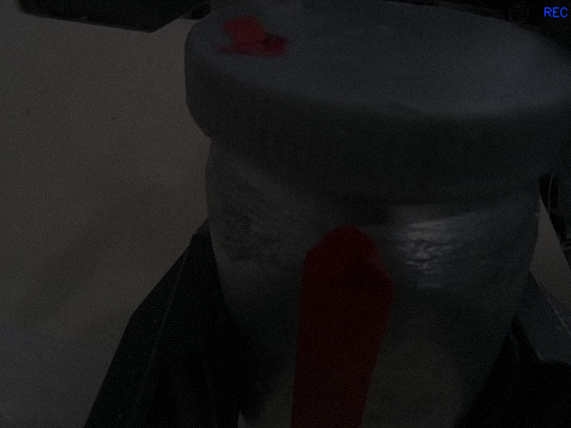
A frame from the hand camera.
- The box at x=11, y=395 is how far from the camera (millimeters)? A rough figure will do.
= 222
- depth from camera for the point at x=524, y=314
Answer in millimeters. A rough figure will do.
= 62
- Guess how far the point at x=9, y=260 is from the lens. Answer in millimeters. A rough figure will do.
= 296
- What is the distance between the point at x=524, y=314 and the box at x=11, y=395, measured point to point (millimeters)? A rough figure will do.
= 239
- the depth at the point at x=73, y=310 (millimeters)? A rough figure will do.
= 262
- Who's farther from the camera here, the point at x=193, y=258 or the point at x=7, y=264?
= point at x=7, y=264
